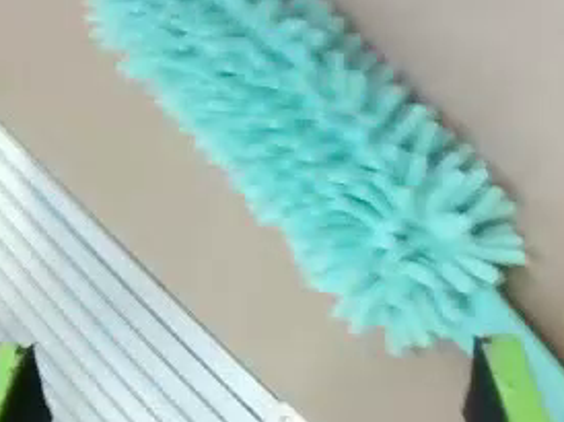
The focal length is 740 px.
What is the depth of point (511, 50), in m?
0.34
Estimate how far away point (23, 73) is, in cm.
55.1
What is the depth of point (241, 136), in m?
0.38
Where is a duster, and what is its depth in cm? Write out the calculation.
Position in the image: (299, 151)
Endpoints: (308, 284), (468, 144)
Apparent span = sqrt((468 - 308)^2 + (284 - 144)^2) = 213 px
Real span: about 10.5 cm
Distance from the camera = focal length * real span / apparent span = 740 * 10.5 / 213 = 36.5 cm
